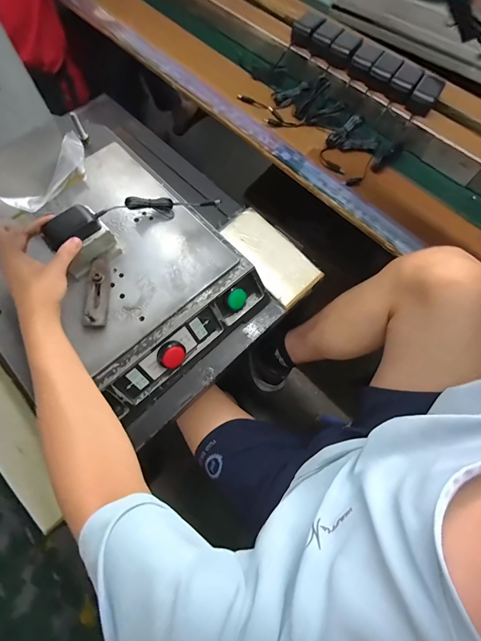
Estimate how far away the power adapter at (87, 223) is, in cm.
50.9
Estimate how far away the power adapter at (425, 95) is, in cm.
56.5
